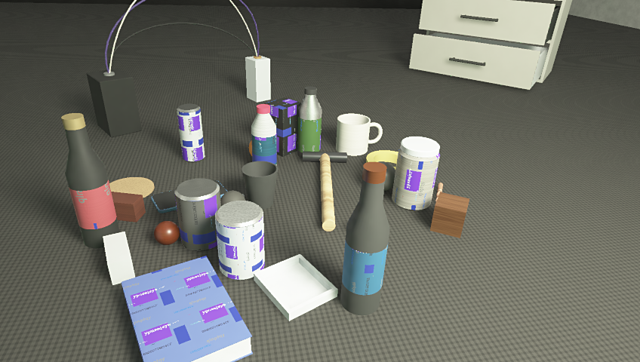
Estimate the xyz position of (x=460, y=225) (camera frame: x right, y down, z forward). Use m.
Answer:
(0.264, 0.084, 0.809)

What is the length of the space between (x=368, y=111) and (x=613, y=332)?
0.968 m

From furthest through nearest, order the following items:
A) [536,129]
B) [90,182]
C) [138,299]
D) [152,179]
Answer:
[536,129] → [152,179] → [90,182] → [138,299]

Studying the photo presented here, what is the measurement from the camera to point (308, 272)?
71.2cm

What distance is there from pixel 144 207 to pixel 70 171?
18.4 cm

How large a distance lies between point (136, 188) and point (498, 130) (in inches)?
40.92

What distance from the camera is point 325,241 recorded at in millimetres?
794

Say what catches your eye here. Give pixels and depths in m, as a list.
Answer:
- cup [260,185]: 0.845 m
- mug [355,134]: 1.100 m
- can [240,239]: 0.652 m
- bottle [88,185]: 0.695 m

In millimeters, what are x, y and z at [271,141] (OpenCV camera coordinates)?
(-111, -90, 984)

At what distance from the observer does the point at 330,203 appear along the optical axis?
2.848 ft

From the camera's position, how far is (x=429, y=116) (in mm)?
1419

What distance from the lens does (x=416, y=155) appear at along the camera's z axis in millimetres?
839

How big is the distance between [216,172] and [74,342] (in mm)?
506

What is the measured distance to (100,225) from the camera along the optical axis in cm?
73.3

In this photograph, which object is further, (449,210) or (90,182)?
(449,210)

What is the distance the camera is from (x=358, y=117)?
1161 millimetres

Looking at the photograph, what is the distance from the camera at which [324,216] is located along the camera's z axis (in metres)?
0.830

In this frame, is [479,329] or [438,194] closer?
[479,329]
